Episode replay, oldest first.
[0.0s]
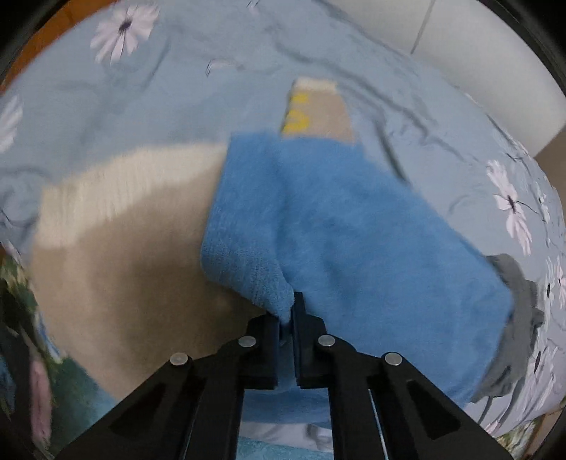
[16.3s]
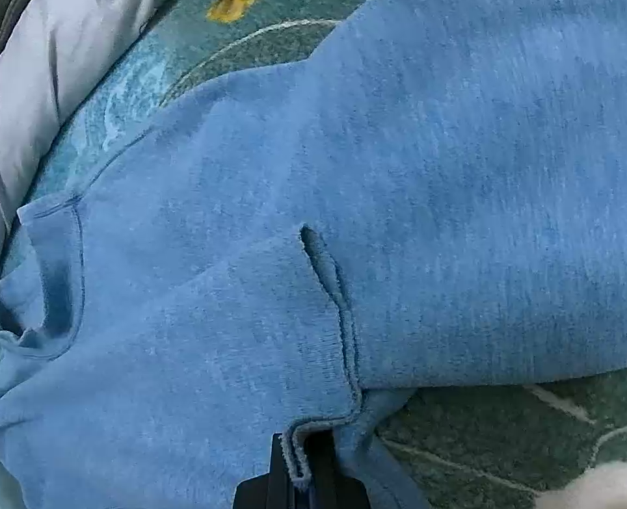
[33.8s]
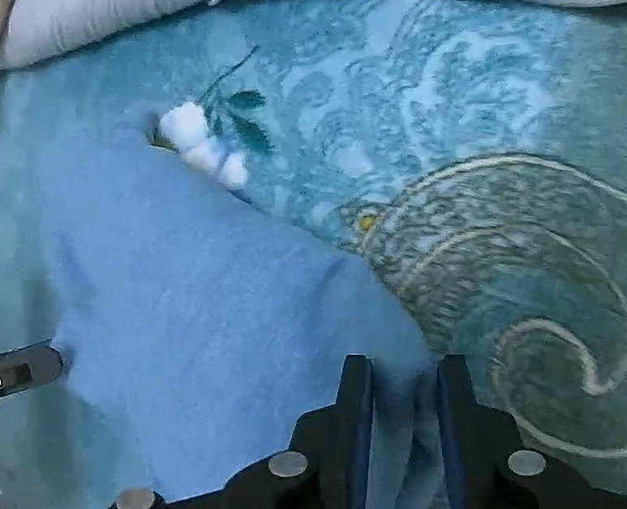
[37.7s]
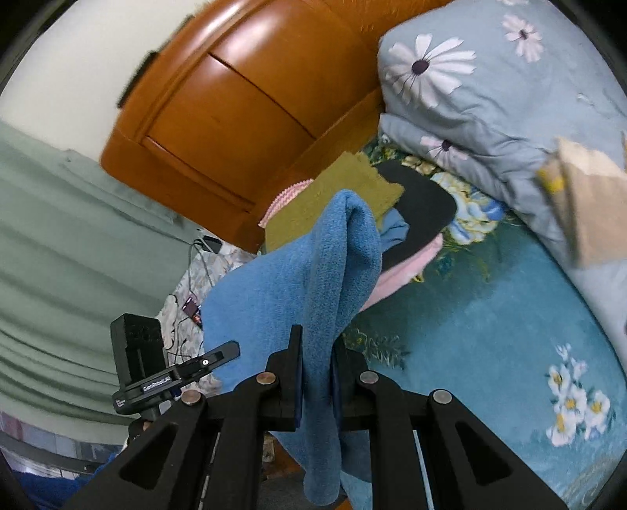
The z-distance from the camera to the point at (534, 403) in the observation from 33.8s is 159 mm.
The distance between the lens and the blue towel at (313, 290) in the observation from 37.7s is 99 mm.
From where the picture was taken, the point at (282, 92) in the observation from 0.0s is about 325 mm away.
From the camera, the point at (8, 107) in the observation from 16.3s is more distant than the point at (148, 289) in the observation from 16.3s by 33 mm.
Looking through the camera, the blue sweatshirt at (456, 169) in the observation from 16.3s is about 100 mm away.
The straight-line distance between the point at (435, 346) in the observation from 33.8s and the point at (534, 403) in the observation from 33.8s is 43 mm.
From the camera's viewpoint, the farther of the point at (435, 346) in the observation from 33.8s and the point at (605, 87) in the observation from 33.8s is the point at (435, 346) in the observation from 33.8s.
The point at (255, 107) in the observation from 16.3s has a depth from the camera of 141 mm.
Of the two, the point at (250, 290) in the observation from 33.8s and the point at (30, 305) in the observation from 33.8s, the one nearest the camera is the point at (250, 290) in the observation from 33.8s.
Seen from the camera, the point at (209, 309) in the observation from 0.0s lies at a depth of 131 mm.
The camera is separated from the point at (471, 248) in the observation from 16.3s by 99 mm.
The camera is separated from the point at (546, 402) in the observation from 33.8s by 156 mm.
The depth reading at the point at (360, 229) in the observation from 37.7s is 104 mm.
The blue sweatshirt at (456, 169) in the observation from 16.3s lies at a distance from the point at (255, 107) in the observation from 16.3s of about 77 mm.
